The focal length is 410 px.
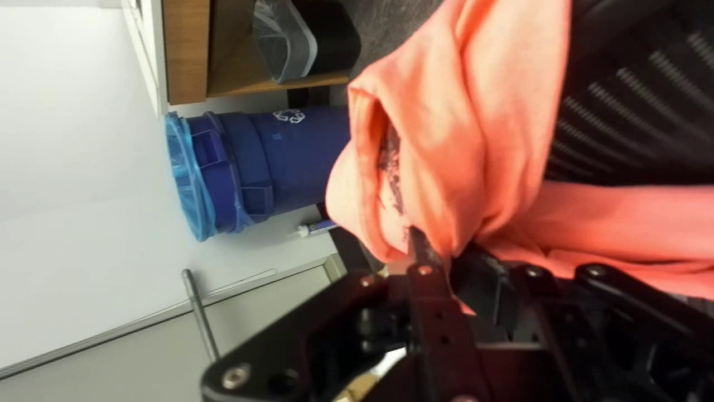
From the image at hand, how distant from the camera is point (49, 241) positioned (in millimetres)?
2016

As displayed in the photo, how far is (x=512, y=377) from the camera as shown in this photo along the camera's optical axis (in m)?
0.086

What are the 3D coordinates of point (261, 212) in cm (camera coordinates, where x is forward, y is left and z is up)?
(192.8, 45.9, -5.1)

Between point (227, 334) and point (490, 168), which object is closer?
point (490, 168)

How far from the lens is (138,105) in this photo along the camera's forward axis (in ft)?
6.775

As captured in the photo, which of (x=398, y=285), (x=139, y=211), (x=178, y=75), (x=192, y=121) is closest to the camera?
(x=398, y=285)

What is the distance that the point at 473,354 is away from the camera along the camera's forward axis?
85 mm

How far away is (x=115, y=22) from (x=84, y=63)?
0.788 ft

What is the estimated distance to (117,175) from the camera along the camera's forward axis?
2.128 meters

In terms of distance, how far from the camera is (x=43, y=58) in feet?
6.012

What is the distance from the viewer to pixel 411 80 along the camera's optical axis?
145 millimetres

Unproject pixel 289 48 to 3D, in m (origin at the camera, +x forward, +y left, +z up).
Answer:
(1.623, 0.275, 0.607)

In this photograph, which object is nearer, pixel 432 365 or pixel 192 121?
pixel 432 365

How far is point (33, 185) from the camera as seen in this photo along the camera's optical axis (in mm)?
1978

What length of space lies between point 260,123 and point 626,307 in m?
1.840

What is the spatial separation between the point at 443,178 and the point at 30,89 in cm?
234.1

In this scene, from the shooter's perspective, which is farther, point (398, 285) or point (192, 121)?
point (192, 121)

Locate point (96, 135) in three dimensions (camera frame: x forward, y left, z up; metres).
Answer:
(2.032, 1.302, 0.325)

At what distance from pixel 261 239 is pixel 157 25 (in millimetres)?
1352

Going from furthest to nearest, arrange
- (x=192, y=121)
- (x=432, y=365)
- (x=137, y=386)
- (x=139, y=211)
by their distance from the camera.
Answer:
(x=139, y=211) → (x=137, y=386) → (x=192, y=121) → (x=432, y=365)

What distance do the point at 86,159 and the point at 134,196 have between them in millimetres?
283

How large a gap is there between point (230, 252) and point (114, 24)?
1.236m

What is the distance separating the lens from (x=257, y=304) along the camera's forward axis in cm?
225.4
